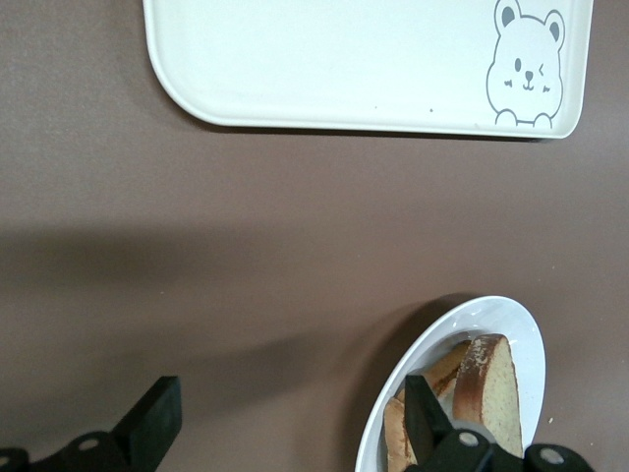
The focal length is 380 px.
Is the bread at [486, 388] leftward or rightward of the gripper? right
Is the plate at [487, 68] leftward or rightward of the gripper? right
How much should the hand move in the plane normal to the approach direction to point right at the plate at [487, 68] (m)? right 0.143 / up 0.184
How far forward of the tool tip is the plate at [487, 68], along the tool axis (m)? 0.148
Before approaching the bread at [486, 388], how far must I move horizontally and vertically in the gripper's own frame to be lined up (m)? right 0.121 / down 0.043
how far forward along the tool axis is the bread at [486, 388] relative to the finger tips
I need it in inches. 3.2
